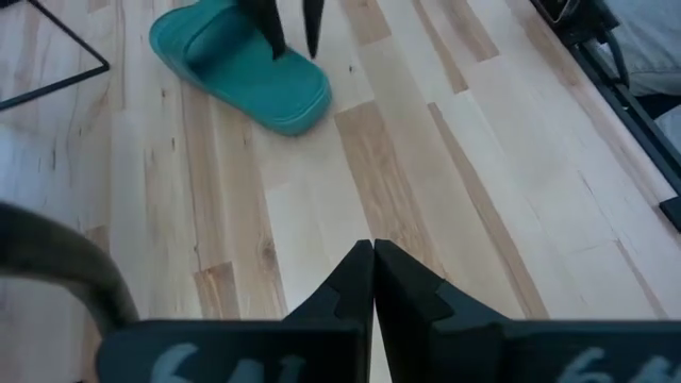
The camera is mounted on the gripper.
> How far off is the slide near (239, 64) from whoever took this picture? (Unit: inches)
I'd estimate 14.6 inches.
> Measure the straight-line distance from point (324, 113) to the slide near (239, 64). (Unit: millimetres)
Straight line: 109 millimetres.
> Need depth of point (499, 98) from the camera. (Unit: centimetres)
Point (499, 98) sits about 32.3 centimetres away.
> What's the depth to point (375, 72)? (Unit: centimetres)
Looks like 36.4 centimetres.
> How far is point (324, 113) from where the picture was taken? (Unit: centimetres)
That's 35.4 centimetres.
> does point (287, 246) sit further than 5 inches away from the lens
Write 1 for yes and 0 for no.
1
